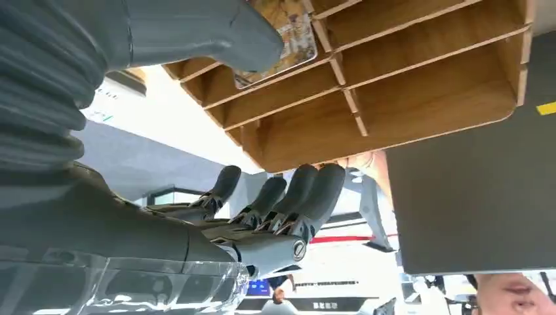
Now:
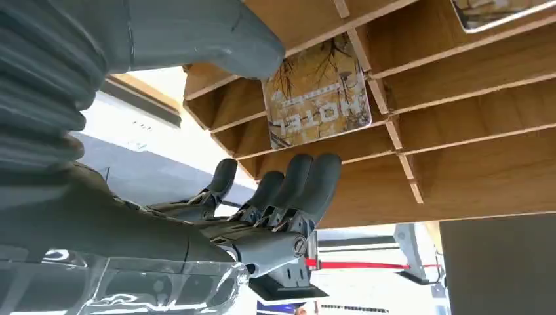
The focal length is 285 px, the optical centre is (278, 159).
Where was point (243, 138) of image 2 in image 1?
[210, 88]
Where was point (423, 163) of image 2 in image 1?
[367, 104]
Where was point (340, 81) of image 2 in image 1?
[290, 23]
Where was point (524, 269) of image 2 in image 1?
[450, 190]
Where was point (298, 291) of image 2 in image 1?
hidden
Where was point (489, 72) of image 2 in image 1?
[405, 11]
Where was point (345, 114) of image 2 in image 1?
[295, 50]
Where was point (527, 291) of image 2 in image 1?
[452, 205]
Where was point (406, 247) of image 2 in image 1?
[370, 220]
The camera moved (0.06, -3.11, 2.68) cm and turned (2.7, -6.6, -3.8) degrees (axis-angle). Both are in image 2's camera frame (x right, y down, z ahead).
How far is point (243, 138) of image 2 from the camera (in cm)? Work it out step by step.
Match in image 1: (210, 88)
Lens distortion: small
Corrected for the turn = (210, 88) rotated by (-2.7, 6.6, 3.8) degrees = (249, 100)
Disparity in y = 100 - 138 = -38 px
Pixels from centre = 100 - 159 = -59 px
Depth = (focal length * move down - pixels from centre * move ahead) / disparity = (285 * (-3.11) - (-59) * 2.68) / (-38) = (-886.35 - (-158.12)) / (-38) = -728.23 / (-38) = 19.2 cm
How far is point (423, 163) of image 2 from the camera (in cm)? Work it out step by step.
Match in image 1: (367, 104)
Lens distortion: small
Corrected for the turn = (367, 104) rotated by (-2.7, 6.6, 3.8) degrees = (407, 123)
Disparity in y = 123 - 163 = -40 px
Pixels from centre = 123 - 159 = -36 px
Depth = (focal length * move down - pixels from centre * move ahead) / disparity = (285 * (-3.11) - (-36) * 2.68) / (-40) = (-886.35 - (-96.48)) / (-40) = -789.87 / (-40) = 19.7 cm
